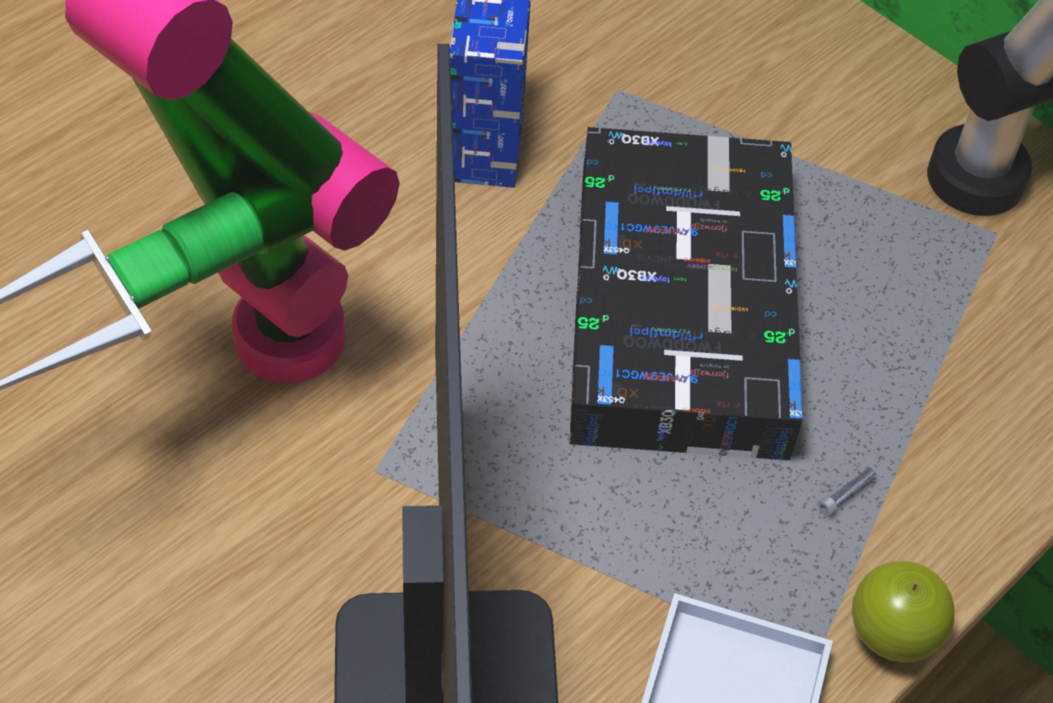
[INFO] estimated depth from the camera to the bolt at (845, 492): 1.46 m
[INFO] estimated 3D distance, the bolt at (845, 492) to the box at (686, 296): 0.21 m
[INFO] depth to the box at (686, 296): 1.51 m
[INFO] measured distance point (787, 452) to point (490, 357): 0.27 m
